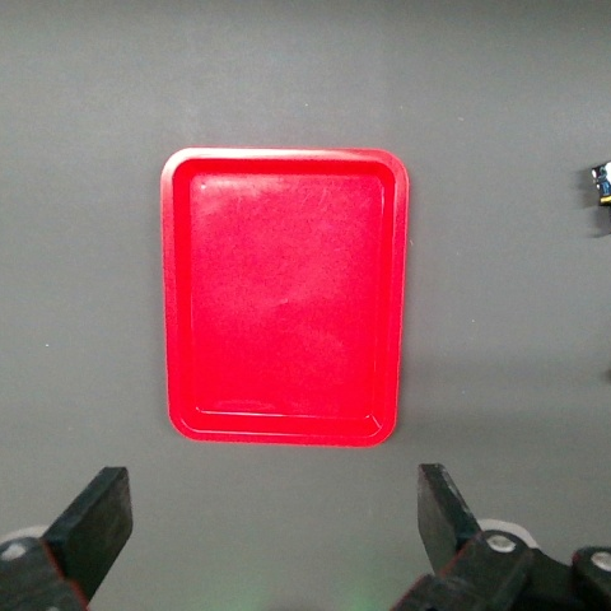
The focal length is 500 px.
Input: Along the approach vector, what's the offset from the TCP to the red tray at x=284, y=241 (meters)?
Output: 0.408 meters from the fingertips.
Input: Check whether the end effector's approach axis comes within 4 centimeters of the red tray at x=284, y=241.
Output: No
